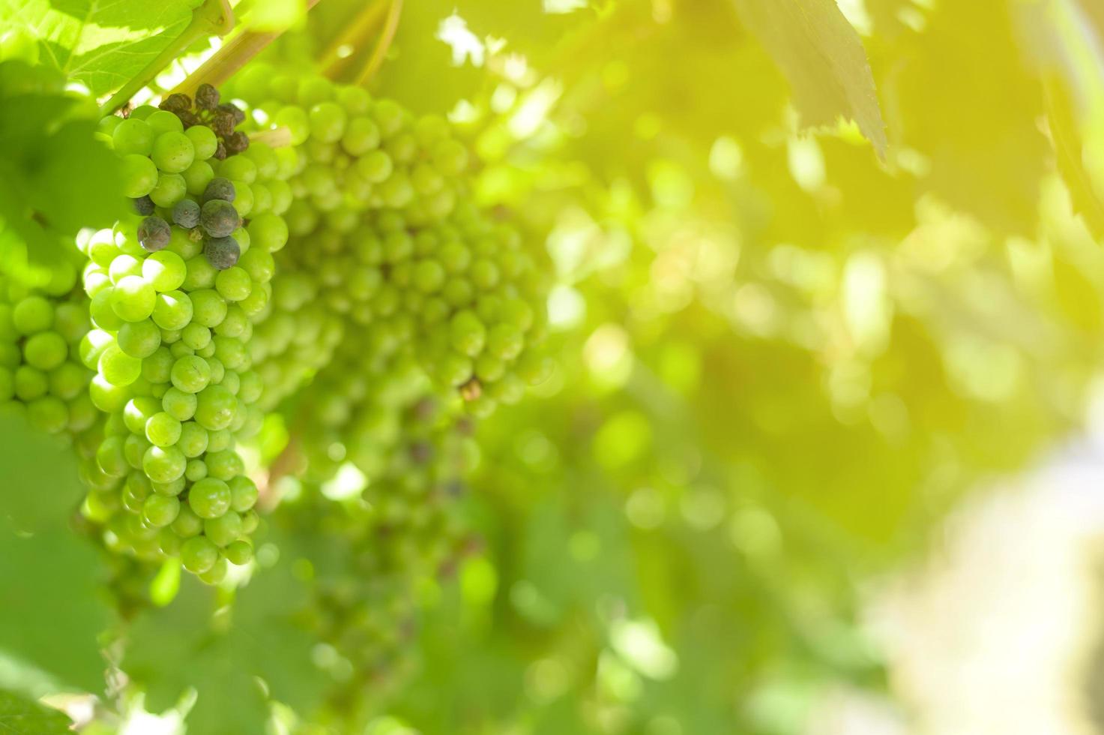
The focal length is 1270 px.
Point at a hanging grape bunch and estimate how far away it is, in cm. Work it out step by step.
Pixel: (181, 333)
Opposite edges: (172, 555), (201, 88)
Span in pixels = √((201 - 172)² + (555 - 88)²) = 468 px
Actual span ≈ 15.5 cm
Depth = focal length × actual span / span in pixels = 1270 × 15.5 / 468 = 42.1 cm
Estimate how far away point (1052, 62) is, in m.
0.555
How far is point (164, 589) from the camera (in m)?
0.554
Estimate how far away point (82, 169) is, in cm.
40.0
